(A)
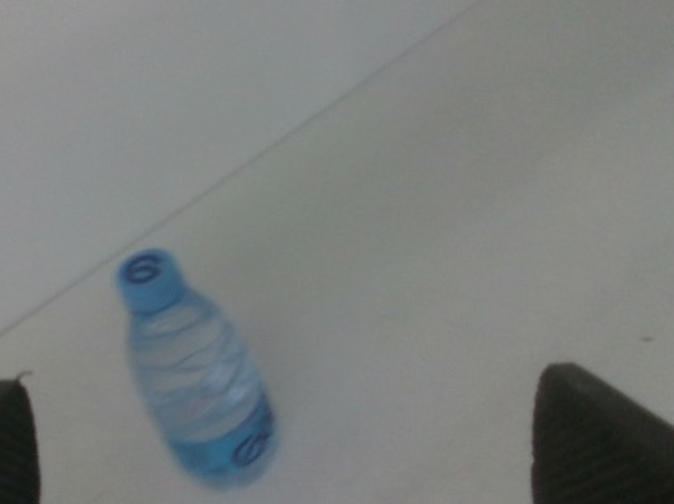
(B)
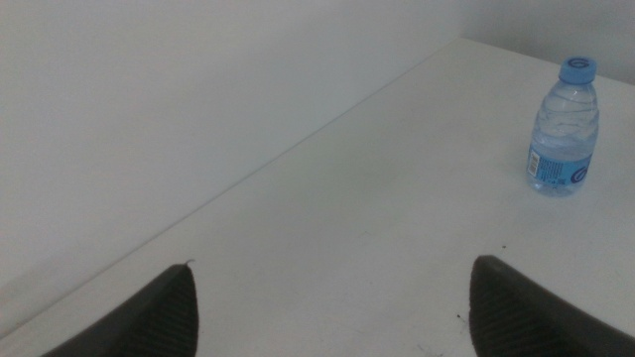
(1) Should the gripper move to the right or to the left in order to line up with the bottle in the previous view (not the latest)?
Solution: left
